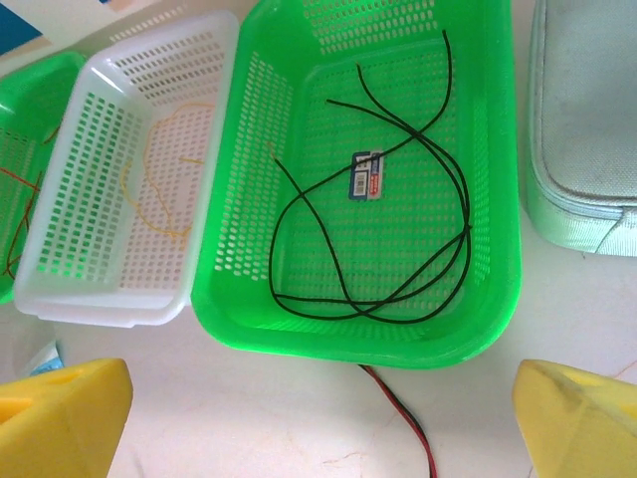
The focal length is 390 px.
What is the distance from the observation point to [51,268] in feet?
1.54

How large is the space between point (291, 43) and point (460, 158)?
0.774 feet

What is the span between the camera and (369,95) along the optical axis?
1.407ft

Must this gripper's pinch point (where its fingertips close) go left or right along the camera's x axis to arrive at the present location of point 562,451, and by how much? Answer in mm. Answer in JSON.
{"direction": "right", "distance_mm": 48}

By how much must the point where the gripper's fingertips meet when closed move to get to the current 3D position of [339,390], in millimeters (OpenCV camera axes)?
(20, 108, 269)

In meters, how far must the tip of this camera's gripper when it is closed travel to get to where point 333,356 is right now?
0.19

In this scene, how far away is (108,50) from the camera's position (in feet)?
1.67

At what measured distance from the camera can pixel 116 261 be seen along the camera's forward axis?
0.53 metres

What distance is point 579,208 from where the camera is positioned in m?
0.25

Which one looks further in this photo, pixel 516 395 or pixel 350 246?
pixel 350 246

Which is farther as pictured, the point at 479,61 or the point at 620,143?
the point at 479,61

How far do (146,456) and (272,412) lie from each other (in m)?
0.17

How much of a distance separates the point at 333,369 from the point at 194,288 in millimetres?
150

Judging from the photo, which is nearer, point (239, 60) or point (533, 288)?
point (533, 288)

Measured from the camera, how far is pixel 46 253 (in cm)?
46.9

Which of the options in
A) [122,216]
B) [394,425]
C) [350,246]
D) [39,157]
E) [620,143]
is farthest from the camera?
[39,157]

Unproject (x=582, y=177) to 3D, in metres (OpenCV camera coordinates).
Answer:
(0.169, -0.039, 0.247)

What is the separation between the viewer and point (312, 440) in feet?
1.18

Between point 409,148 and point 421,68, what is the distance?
0.10 m

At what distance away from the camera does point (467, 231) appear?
13.55 inches

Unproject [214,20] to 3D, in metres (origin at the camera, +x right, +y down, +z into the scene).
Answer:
(-0.115, -0.246, 0.437)

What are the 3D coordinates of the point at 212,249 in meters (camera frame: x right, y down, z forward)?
(-0.095, 0.009, 0.357)

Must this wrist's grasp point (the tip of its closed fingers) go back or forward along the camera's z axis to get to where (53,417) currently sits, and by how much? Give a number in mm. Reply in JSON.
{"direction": "back", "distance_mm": 24}

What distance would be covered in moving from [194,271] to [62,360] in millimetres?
329

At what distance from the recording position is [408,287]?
0.36m

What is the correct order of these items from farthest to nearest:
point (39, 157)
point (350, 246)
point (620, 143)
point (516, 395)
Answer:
1. point (39, 157)
2. point (350, 246)
3. point (620, 143)
4. point (516, 395)

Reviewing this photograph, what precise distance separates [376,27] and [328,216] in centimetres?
21.4
